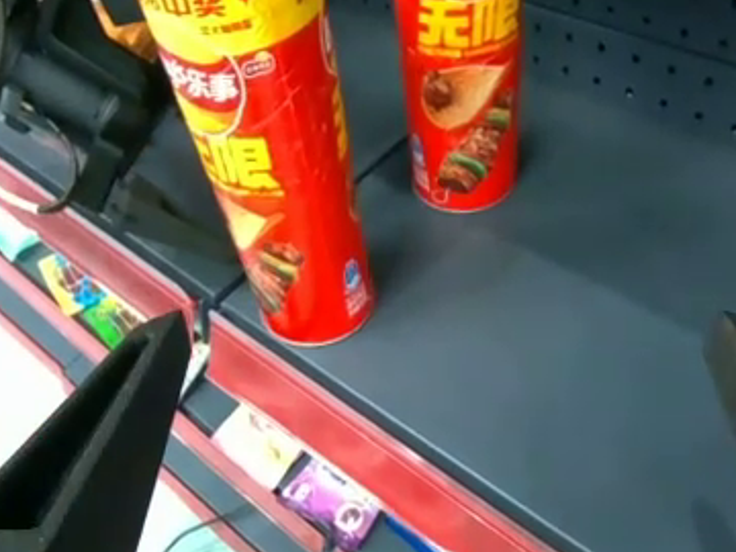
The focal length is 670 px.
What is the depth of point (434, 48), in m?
0.33
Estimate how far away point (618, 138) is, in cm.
44.3
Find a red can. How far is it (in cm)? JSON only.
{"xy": [461, 23], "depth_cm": 31.6}
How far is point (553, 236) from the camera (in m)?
0.40
